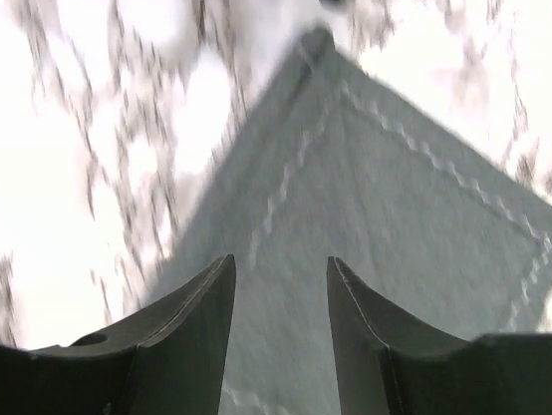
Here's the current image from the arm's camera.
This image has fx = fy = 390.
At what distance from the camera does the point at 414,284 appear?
Estimated at 25.4 cm.
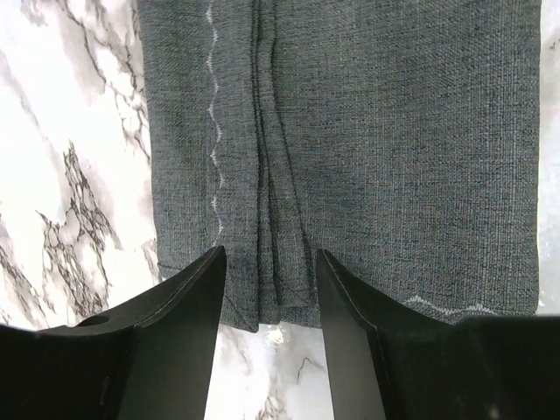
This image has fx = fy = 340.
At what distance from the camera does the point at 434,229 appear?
Estimated at 14.3 cm.
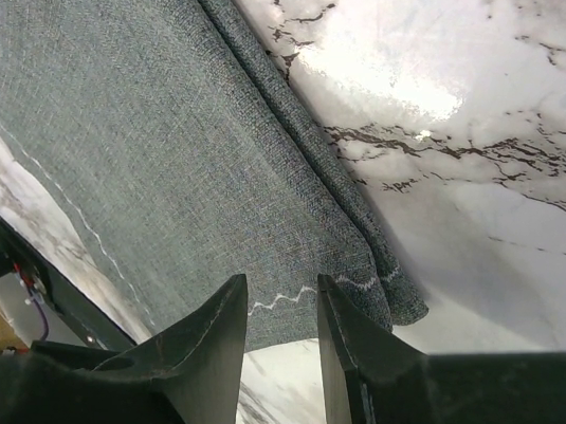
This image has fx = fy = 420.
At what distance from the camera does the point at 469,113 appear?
Estimated at 11.0 cm.
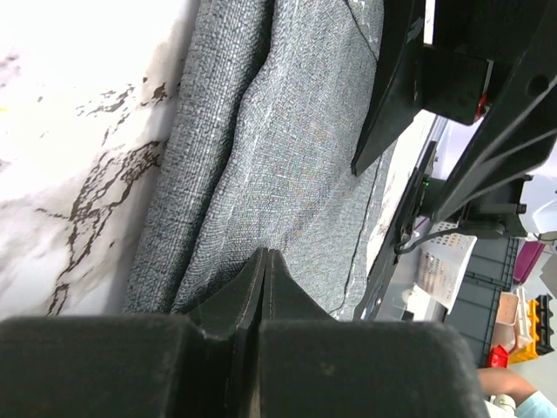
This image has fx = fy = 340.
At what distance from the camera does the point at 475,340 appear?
Estimated at 207.2 cm.
